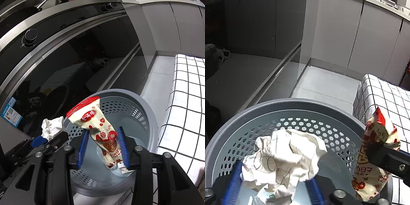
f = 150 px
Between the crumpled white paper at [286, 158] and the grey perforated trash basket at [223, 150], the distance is 15.0 cm.
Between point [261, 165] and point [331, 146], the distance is 22.5 cm.
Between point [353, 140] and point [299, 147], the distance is 18.3 cm.
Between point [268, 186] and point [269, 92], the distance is 44.5 cm.
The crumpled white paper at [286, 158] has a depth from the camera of 9.5 cm.
